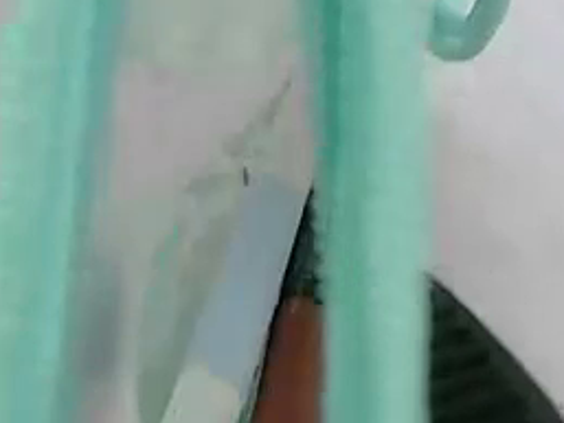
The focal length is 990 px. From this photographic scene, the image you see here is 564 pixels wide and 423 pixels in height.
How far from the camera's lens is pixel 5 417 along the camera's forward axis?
99mm

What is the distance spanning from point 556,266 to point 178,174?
0.10 meters

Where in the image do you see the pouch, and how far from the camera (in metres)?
(174, 73), 0.294 metres

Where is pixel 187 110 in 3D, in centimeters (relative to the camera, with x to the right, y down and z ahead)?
(-2.8, -3.0, 29.1)

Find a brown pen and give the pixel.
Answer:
(279,415)

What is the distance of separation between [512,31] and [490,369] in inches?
7.87

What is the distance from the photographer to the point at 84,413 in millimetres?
253

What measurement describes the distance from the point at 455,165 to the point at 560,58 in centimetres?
4.3

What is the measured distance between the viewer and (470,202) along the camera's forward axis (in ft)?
0.92

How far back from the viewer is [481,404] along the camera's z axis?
0.10 m

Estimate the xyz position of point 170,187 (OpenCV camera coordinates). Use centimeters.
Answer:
(-3.2, -0.7, 28.3)

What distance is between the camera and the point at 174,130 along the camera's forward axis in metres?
0.29

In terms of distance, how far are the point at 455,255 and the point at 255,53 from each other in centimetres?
8.0

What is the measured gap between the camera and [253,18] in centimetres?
29.3

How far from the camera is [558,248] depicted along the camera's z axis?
275mm

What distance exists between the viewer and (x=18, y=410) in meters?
0.10

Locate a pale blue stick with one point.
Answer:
(218, 338)
